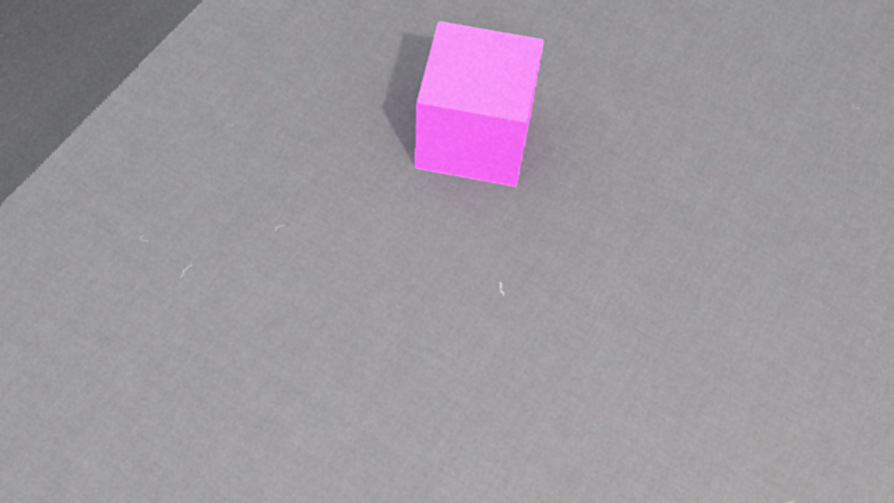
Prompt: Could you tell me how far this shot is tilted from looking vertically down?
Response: 32 deg

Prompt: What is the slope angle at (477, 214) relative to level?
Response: 0 deg

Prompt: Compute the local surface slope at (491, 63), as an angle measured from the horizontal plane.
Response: 0 deg

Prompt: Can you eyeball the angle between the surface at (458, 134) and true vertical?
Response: 0 deg

